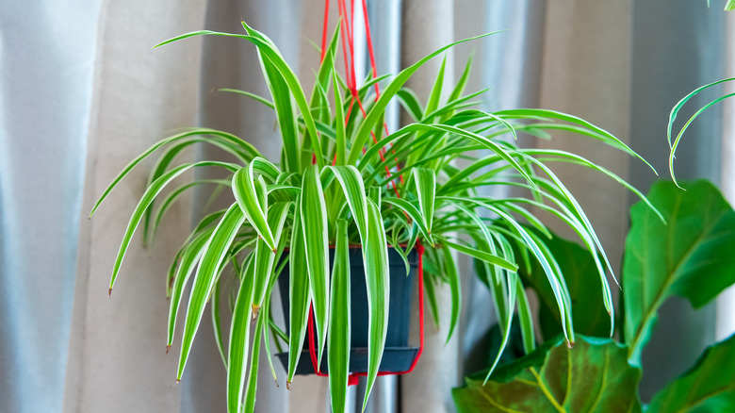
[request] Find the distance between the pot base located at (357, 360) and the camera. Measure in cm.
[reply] 80 cm, roughly.
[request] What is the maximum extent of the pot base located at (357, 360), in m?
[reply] 0.13 m.
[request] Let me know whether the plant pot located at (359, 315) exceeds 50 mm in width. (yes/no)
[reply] yes
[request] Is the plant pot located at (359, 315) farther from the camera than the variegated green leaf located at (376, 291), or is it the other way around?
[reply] It's the plant pot.
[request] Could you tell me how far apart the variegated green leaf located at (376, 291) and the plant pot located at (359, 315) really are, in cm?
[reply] That's roughly 11 cm.
